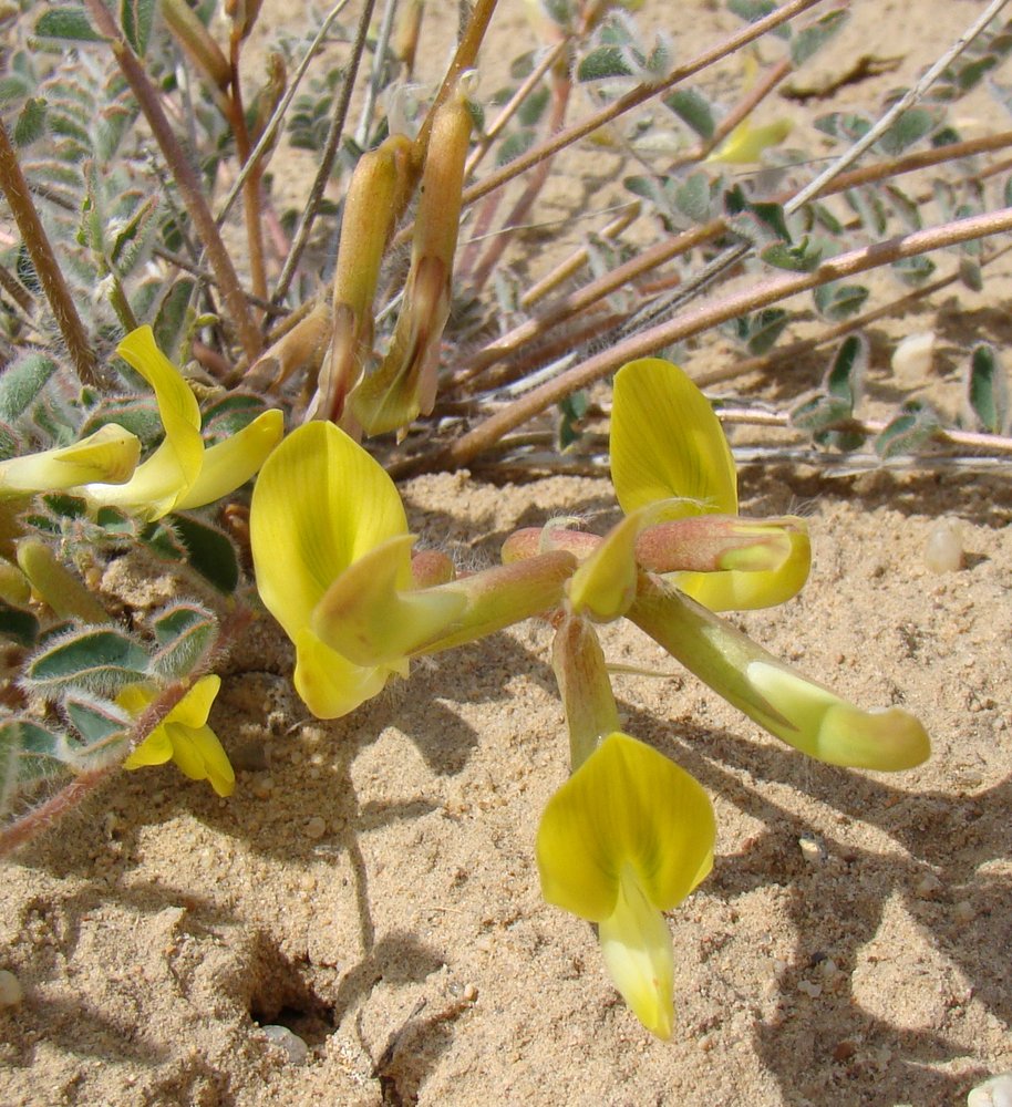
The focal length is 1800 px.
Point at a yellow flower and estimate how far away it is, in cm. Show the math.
Pixel: (628, 862)
Edges: (617, 732), (650, 1031)
Size in pixels = √((650 - 617)² + (1031 - 732)²) = 301 px
True size ≈ 2.2 cm
Distance = focal length · true size / size in pixels = 1800 · 2.2 / 301 = 13.2 cm
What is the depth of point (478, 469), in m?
0.222
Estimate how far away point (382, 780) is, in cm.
17.5
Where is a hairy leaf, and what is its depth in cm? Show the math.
Pixel: (86, 662)
Edges: (24, 671), (146, 653)
Size in pixels = √((146 - 24)² + (671 - 653)²) = 123 px
True size ≈ 1.1 cm
Distance = focal length · true size / size in pixels = 1800 · 1.1 / 123 = 16.1 cm
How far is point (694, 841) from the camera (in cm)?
12.9
